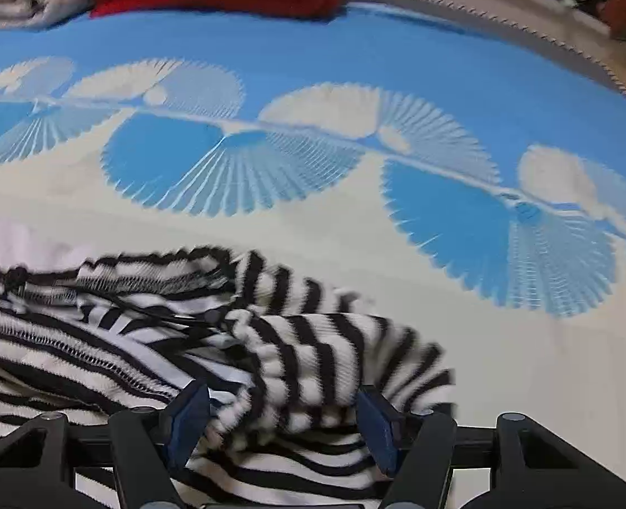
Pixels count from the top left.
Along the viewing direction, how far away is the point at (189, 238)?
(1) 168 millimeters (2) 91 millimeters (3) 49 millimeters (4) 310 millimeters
(4) 310 millimeters
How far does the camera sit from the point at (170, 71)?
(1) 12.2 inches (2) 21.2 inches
(2) 21.2 inches
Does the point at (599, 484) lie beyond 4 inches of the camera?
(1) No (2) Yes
(1) No
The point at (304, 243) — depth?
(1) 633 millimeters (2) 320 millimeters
(2) 320 millimeters
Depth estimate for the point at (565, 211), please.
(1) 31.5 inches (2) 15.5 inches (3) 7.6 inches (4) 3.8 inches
(2) 15.5 inches
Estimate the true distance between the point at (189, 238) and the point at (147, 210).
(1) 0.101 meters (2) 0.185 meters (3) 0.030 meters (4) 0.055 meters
(4) 0.055 meters
